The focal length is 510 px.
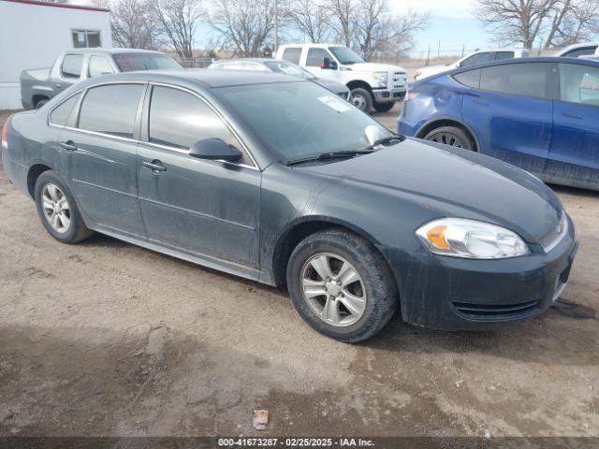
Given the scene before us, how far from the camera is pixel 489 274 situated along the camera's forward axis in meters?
2.76

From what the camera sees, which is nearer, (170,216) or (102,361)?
(102,361)

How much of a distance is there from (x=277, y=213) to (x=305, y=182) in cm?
27

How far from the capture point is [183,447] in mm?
2441

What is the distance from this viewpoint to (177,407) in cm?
270

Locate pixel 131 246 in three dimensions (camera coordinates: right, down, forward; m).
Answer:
(-1.59, 0.21, 4.85)

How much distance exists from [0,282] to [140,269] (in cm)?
110

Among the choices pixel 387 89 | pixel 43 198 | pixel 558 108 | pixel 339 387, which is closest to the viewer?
pixel 339 387

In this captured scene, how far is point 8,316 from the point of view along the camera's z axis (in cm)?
364

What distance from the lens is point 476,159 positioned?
390cm

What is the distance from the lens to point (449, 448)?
239 centimetres

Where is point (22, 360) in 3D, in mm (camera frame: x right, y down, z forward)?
(-1688, 831, 3139)

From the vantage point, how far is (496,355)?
309cm

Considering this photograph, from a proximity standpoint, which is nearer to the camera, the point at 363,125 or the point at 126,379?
the point at 126,379

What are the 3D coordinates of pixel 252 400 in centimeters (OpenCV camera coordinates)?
(-25, 94, 274)

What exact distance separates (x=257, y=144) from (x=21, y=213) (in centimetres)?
380

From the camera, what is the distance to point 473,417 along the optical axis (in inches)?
102

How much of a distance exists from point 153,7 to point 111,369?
5184cm

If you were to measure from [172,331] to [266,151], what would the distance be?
134 centimetres

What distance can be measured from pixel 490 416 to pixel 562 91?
460 cm

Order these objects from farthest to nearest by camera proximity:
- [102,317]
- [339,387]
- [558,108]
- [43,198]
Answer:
[558,108]
[43,198]
[102,317]
[339,387]

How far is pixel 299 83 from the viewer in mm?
4332

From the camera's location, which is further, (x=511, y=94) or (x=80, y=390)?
(x=511, y=94)
